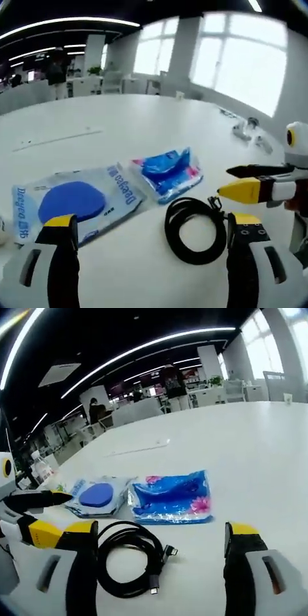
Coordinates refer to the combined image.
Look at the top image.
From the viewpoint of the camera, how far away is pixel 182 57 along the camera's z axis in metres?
2.27

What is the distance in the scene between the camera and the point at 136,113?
586 mm

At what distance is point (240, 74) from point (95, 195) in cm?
237.4

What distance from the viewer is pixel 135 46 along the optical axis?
11.102 ft

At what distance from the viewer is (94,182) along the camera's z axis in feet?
0.69

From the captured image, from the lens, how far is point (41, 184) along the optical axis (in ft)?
0.56

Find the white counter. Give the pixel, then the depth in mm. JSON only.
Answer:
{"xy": [122, 122], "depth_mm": 470}

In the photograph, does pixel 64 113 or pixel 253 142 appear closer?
pixel 64 113

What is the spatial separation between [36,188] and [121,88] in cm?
312.8

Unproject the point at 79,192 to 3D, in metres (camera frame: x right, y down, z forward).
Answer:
(-0.116, 0.060, 0.184)

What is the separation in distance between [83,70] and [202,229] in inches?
224.54

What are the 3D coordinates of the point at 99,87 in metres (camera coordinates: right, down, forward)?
(-1.204, -1.493, 2.602)

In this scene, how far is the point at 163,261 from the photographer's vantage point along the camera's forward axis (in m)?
0.13

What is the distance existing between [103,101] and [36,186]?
64.2 centimetres

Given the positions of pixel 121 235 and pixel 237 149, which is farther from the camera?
pixel 237 149

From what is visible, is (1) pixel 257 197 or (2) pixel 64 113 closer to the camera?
(1) pixel 257 197

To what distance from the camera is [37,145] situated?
0.27m

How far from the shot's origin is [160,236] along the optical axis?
0.17 metres
